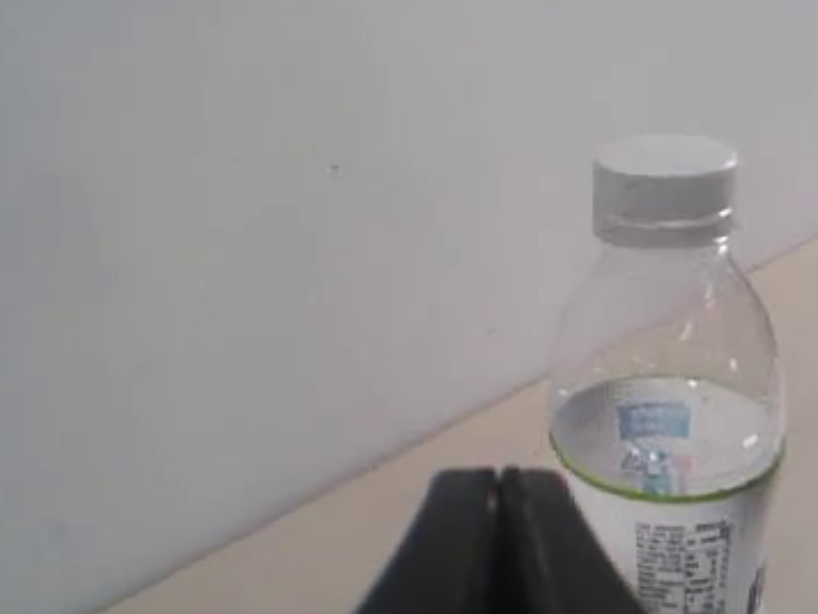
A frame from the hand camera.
1. Quick one: depth of the cap?
A) 0.297 m B) 0.475 m
A
2. Quick one: depth of the bottle?
A) 0.492 m B) 0.314 m C) 0.772 m
B
3. would the cap be more than 0.07 m across
A) Yes B) No
B
